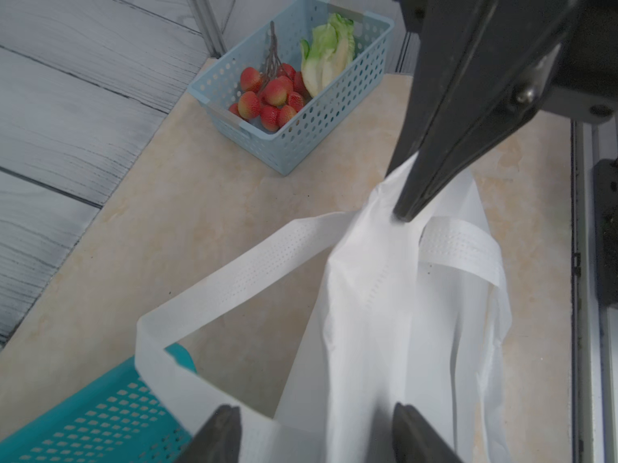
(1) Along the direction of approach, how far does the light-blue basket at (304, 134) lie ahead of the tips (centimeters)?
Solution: 38.6 cm.
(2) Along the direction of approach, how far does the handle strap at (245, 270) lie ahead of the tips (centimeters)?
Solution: 7.1 cm.
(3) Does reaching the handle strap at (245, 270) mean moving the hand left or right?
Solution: Left.
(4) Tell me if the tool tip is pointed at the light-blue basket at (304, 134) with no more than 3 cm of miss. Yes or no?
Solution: No.
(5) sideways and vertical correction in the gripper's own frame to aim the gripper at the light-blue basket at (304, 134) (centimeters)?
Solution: Left by 0.2 cm / up by 5.6 cm.
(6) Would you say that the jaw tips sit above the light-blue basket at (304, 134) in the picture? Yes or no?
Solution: No.
